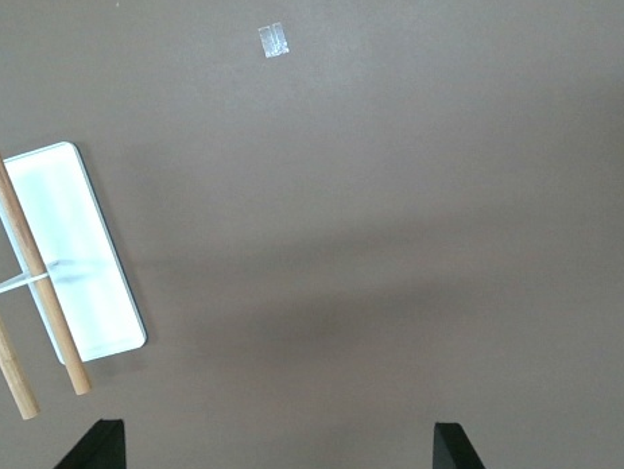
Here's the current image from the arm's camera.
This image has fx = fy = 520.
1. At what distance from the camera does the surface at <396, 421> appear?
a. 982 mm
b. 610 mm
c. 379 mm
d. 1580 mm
b
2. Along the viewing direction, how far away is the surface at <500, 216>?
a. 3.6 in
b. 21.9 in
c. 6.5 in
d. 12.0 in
b
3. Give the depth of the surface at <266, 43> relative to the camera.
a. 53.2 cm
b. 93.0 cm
a
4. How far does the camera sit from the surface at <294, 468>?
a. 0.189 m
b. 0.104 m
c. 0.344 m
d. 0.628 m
d
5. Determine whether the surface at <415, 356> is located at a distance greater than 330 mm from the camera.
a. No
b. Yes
b
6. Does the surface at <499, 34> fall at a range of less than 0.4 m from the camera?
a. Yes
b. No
b
